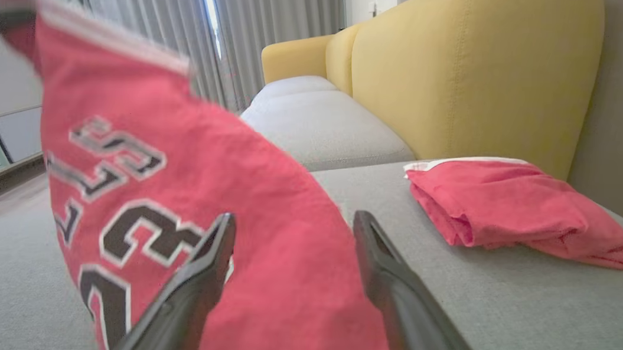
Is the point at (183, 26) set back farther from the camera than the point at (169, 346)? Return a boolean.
True
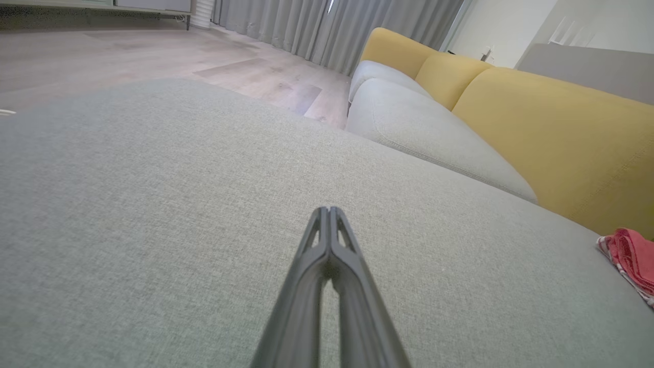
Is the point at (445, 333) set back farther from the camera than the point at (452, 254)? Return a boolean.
False
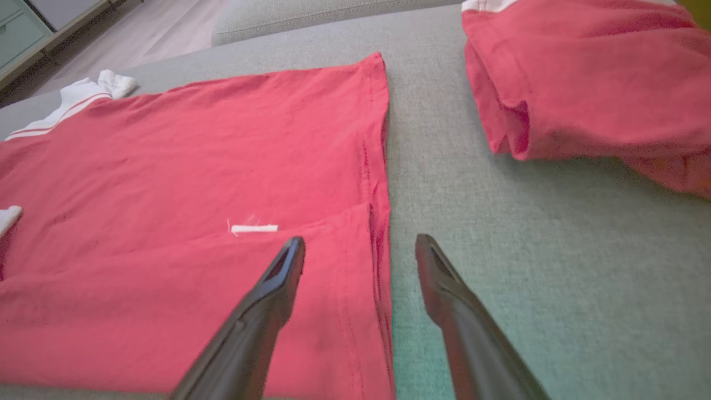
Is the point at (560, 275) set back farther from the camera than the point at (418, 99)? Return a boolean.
False
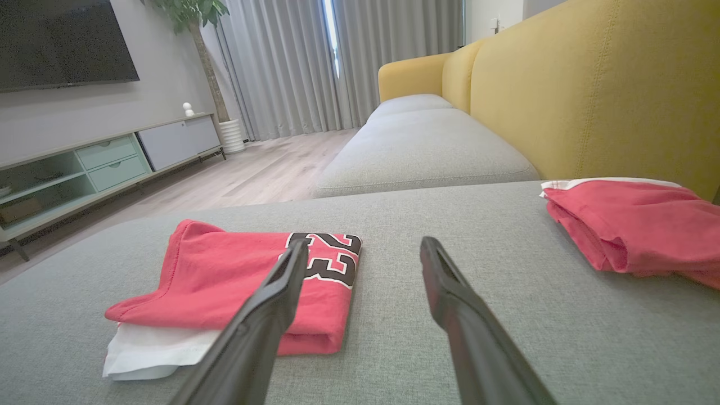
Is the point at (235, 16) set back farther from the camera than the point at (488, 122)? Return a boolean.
True
